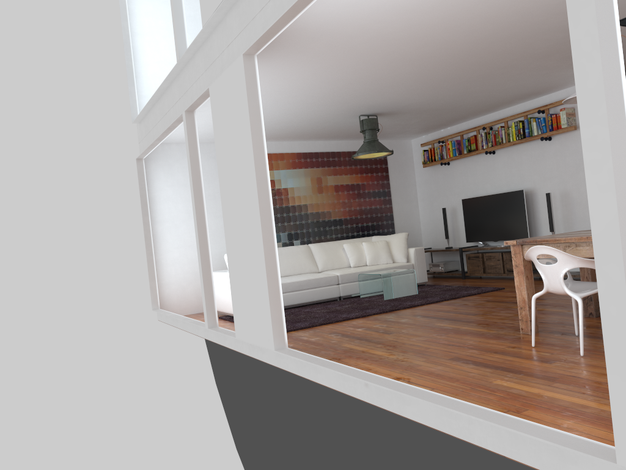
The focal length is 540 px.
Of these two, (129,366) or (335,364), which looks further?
(129,366)

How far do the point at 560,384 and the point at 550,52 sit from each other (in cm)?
378

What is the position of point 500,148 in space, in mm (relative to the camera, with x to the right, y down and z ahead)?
(2769, -1274, 7985)

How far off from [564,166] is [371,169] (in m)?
3.26

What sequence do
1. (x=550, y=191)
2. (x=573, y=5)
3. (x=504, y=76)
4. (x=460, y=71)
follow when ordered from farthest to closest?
(x=550, y=191) > (x=504, y=76) > (x=460, y=71) > (x=573, y=5)

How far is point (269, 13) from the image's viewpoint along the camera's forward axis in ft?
11.8

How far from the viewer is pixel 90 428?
7379mm

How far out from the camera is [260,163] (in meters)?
3.82

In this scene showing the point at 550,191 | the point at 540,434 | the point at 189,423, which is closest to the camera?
the point at 540,434

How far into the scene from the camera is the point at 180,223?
790 centimetres

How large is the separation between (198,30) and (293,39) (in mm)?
4453

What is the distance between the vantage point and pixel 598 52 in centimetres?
153

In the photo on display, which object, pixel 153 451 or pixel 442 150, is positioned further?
pixel 442 150

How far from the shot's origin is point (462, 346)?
13.3 ft

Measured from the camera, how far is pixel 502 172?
8.18 m

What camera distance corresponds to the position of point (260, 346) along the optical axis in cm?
402

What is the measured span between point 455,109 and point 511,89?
0.96 meters

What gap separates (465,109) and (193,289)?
4.71m

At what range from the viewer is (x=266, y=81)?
5.35 meters

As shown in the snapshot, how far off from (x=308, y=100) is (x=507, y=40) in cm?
227

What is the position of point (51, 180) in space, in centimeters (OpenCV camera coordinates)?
(-398, -82, 824)

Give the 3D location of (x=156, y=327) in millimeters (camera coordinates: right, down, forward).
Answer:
(-2536, 1494, 8802)
